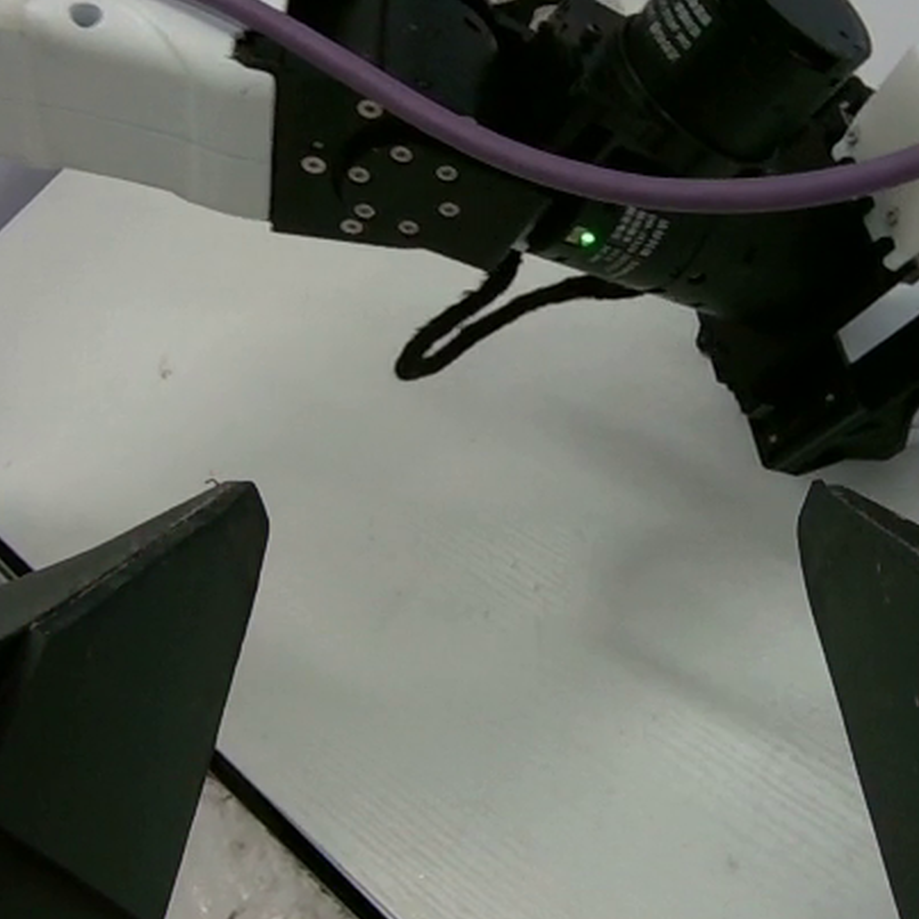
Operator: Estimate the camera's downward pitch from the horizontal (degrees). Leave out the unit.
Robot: 54
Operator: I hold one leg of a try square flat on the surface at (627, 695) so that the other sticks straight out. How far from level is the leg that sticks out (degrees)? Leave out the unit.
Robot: 90
